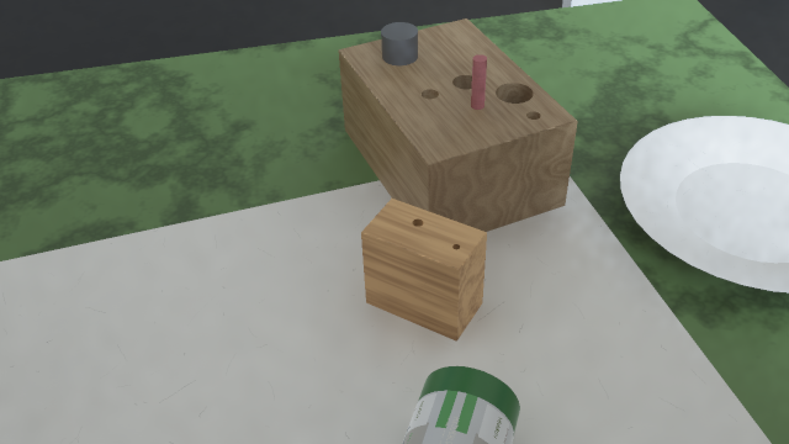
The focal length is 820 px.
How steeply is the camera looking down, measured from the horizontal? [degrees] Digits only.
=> 42
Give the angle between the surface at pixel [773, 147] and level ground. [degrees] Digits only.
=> 20
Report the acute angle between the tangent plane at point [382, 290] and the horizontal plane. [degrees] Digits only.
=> 90
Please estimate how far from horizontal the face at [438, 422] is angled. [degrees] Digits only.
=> 19
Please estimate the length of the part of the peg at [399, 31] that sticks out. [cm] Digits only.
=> 2
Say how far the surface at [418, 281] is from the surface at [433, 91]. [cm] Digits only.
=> 14
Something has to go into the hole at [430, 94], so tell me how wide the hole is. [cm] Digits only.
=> 1
